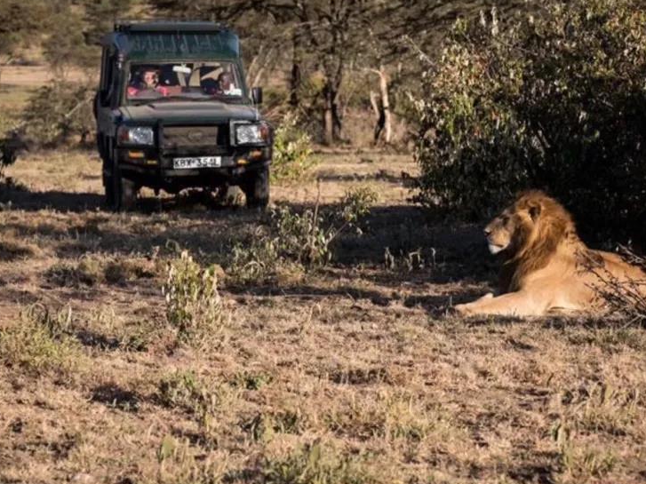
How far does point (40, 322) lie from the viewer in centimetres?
1436

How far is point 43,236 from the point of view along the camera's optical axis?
2324 centimetres

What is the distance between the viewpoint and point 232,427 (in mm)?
10862

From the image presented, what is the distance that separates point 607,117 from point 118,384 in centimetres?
765

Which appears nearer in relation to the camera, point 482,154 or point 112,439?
point 112,439

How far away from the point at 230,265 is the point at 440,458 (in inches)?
350

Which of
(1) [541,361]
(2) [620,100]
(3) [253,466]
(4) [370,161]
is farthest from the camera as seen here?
(4) [370,161]

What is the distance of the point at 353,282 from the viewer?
1825cm

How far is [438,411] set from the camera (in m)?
11.3

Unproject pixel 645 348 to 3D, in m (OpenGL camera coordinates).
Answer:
(1.61, -0.53, -13.56)

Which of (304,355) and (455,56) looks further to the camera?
(455,56)

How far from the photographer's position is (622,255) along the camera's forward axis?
1714cm

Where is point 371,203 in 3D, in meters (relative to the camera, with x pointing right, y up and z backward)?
(0.50, 0.39, -27.88)

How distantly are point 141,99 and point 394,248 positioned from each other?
736 cm

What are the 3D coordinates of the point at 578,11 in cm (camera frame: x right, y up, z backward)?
(183, 165, -1949)

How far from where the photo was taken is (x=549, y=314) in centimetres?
1552

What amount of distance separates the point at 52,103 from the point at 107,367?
52.6 metres

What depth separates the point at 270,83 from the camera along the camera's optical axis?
78314 mm

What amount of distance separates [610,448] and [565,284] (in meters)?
5.38

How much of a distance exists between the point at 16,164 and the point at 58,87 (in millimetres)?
25412

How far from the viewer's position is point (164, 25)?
92.3 feet

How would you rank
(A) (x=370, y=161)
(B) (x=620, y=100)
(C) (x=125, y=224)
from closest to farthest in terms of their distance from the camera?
(B) (x=620, y=100) → (C) (x=125, y=224) → (A) (x=370, y=161)

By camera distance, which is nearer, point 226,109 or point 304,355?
point 304,355
